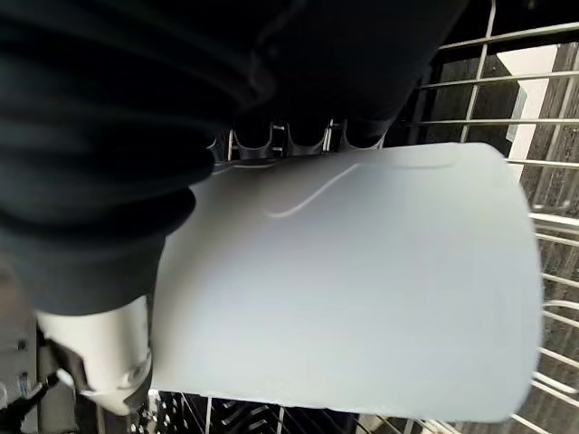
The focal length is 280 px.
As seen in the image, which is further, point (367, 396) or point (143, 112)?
point (367, 396)

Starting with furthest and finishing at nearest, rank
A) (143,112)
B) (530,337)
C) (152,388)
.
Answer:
(152,388), (530,337), (143,112)

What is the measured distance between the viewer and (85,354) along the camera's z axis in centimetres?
7.4

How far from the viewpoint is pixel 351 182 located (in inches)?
3.48

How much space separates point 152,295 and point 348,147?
0.282 feet

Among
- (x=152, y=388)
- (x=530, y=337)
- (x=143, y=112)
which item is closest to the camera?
(x=143, y=112)

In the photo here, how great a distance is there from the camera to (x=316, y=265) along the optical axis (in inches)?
3.27

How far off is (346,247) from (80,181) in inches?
2.55

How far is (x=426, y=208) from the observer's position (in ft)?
0.274

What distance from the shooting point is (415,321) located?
0.078 meters

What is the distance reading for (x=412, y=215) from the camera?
0.083m

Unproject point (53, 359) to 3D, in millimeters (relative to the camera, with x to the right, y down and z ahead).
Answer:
(-62, 36, 79)

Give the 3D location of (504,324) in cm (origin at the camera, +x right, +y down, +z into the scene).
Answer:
(5.8, 2.4, 7.4)

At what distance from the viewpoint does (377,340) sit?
8.0 centimetres

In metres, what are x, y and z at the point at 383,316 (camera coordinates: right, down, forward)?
(0.029, 0.024, 0.079)

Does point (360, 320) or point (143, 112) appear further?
point (360, 320)

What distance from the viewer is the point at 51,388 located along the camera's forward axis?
0.113 meters

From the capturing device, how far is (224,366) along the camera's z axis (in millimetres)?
90

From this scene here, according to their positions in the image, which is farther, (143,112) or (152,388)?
(152,388)

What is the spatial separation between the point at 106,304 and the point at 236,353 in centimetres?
4.0

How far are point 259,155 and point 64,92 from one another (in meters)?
0.099

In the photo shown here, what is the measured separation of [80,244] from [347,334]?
69 millimetres
